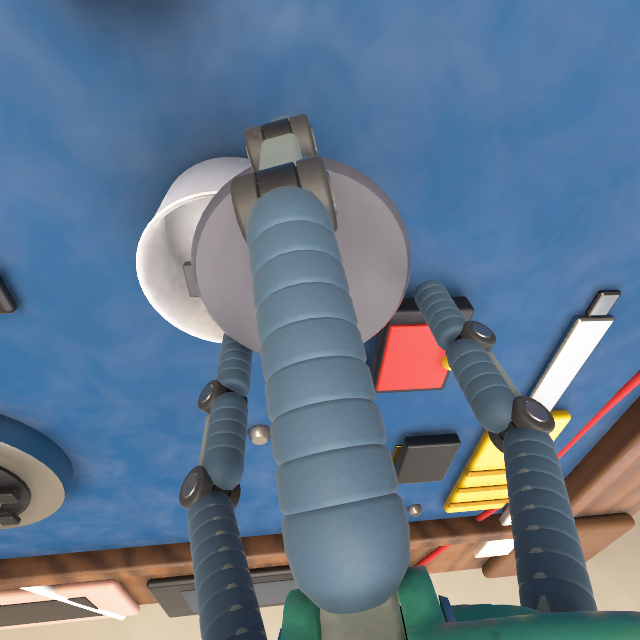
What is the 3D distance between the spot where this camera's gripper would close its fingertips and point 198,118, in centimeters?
10.7

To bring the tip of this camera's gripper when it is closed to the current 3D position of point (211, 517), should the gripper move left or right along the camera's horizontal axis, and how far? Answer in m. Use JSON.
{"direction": "left", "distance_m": 0.036}

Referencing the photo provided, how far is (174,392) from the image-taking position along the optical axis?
0.326 m

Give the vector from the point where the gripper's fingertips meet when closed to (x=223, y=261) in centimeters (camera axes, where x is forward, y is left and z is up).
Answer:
(-1.5, 4.1, 0.4)

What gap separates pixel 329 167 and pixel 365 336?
0.080 metres

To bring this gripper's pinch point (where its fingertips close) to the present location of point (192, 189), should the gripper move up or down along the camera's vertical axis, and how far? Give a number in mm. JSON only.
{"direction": "up", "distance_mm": 40}

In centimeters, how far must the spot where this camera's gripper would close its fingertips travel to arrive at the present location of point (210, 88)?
11.0

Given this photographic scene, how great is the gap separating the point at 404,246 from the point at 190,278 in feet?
0.308

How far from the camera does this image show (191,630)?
4.264 ft

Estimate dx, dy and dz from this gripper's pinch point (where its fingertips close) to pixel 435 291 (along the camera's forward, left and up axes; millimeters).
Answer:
(8, -55, -7)

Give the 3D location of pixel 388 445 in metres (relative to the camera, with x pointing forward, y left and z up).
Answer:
(0.416, -0.075, -0.138)

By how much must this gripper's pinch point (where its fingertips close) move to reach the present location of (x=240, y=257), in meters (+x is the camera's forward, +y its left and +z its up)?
(-0.015, 0.034, 0.006)

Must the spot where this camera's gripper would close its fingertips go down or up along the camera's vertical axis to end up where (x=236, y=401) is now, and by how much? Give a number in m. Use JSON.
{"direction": "down", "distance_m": 0.055}

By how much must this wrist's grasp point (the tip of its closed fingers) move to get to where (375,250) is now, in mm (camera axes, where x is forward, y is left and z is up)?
(-13, -23, 9)

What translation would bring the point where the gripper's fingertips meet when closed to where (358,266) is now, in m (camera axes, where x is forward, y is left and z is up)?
(-0.010, -0.016, 0.003)

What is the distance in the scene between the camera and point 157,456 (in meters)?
0.384

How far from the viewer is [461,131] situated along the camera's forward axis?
0.702ft

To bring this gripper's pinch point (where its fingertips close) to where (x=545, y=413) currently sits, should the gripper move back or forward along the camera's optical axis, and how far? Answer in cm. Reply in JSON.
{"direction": "back", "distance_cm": 4.5}

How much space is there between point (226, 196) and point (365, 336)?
90 mm

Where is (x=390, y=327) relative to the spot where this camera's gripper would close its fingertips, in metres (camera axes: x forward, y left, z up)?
(0.094, -0.049, -0.026)
